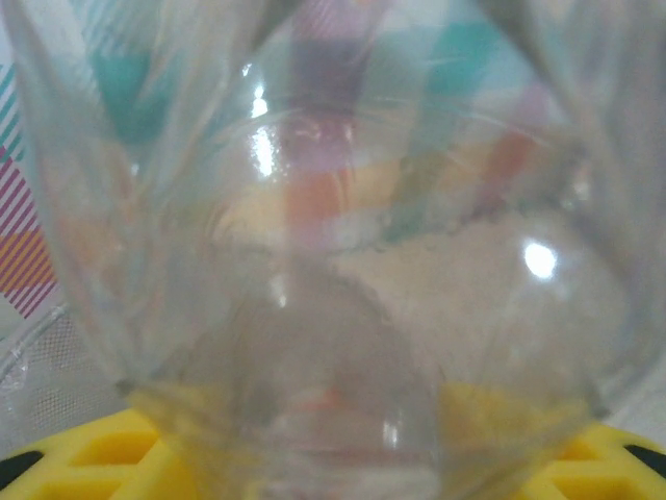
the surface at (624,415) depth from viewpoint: 54.3cm
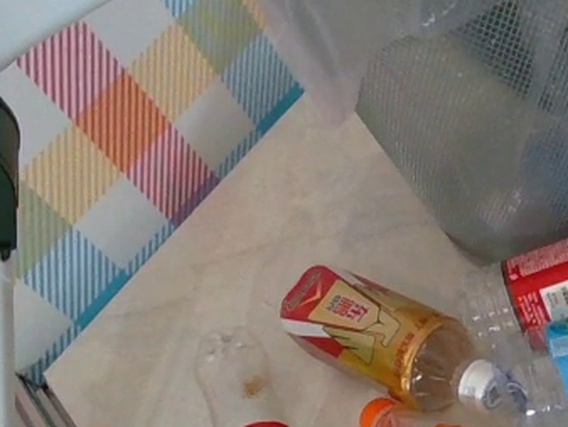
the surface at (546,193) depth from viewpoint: 40.3cm
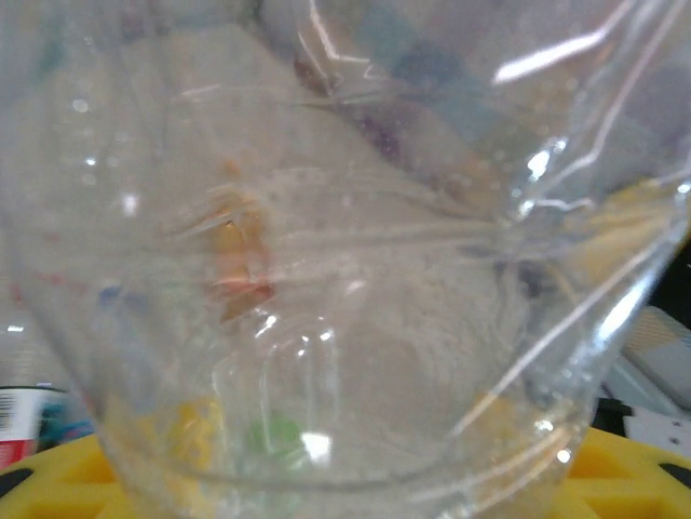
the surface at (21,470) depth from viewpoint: 6.2cm
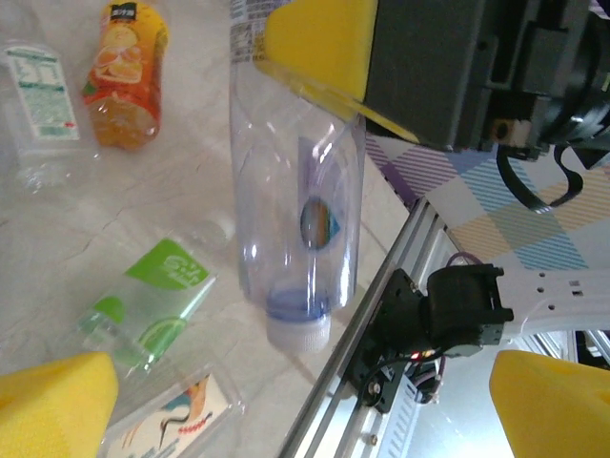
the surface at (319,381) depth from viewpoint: 38.5cm
